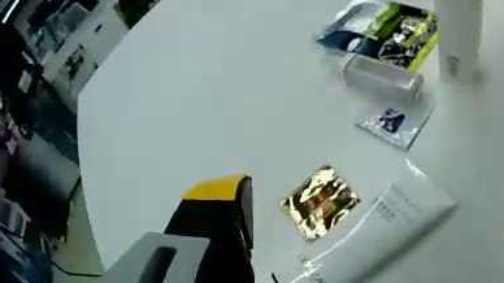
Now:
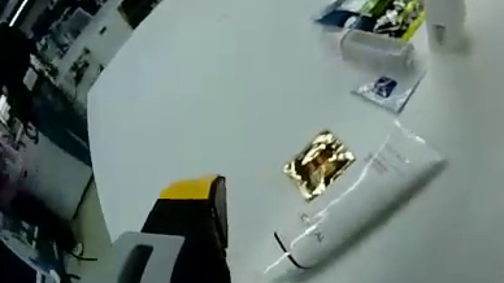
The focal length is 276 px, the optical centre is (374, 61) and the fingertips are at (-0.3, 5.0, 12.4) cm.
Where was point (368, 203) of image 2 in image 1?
[372, 248]
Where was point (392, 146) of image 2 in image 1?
[400, 187]
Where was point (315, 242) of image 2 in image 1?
out of view
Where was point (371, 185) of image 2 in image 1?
[376, 229]
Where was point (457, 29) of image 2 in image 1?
[472, 61]
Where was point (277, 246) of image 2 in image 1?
out of view
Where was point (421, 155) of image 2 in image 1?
[430, 198]
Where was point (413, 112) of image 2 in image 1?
[422, 150]
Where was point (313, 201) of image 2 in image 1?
[313, 243]
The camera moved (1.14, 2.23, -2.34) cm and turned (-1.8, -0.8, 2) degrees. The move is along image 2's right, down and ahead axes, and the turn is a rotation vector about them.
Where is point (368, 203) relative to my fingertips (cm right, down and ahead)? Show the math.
Match in image 1: (372, 248)
Lens distortion: too large to triangulate
Estimated depth ≈ 20.4 cm
Right of the camera ≈ -0.5 cm
Down from the camera ≈ 11.5 cm
From the fingertips = (right, down, depth) - fingertips = (-0.5, 11.5, 20.4) - (-0.3, 5.0, 12.4) = (-0.2, 6.5, 8.0) cm
Between the fingers? no
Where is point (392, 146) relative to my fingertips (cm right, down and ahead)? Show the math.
Match in image 1: (400, 187)
Lens distortion: too large to triangulate
Estimated depth ≈ 23.9 cm
Right of the camera ≈ 1.7 cm
Down from the camera ≈ 7.6 cm
From the fingertips = (right, down, depth) - fingertips = (1.7, 7.6, 23.9) - (-0.3, 5.0, 12.4) = (2.0, 2.6, 11.5) cm
Between the fingers? no
